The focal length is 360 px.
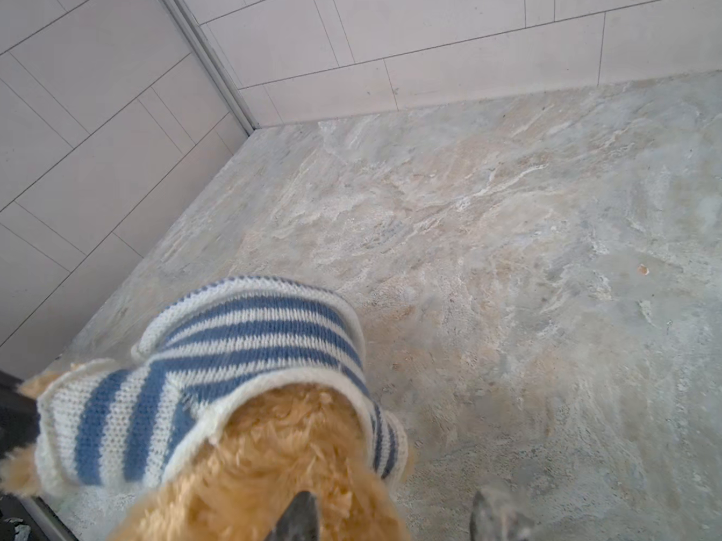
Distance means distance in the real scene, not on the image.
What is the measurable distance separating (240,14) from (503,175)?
1.941 feet

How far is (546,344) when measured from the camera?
303 millimetres

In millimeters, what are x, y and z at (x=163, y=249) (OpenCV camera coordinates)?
(-359, -32, 703)

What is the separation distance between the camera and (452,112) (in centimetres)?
60.0

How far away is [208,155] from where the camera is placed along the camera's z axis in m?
0.872

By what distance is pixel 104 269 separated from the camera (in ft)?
2.384

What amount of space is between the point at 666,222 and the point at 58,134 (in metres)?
0.879

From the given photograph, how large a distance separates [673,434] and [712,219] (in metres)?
0.201

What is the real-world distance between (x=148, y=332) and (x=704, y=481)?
0.333 metres

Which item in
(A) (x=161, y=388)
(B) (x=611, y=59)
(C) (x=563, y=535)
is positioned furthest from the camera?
(B) (x=611, y=59)

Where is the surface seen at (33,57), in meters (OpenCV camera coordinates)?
(-0.508, -0.310, 0.644)

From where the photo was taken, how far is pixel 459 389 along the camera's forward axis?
310 mm

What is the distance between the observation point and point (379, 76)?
688 millimetres

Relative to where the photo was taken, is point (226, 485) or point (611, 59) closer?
point (226, 485)

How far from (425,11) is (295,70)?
0.296 metres

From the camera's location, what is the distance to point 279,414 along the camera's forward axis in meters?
0.133

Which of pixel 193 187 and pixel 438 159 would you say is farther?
pixel 193 187

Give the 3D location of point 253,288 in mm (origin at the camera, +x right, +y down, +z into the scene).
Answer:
(-51, 9, 178)

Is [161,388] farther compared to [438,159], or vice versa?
[438,159]

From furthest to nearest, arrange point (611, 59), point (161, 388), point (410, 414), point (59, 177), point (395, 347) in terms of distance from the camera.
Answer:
point (59, 177) → point (611, 59) → point (395, 347) → point (410, 414) → point (161, 388)

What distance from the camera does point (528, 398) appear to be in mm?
281

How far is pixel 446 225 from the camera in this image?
0.445 metres

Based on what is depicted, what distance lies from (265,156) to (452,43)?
404 millimetres
